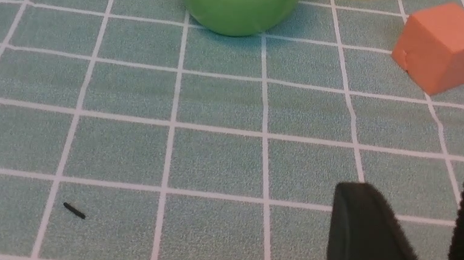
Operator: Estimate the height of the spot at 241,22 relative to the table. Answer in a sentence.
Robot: Measured up from the table, the spot at 241,22 is at 2 centimeters.
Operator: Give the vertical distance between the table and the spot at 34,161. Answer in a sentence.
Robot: Relative to the table, the height of the spot at 34,161 is 0 centimeters.
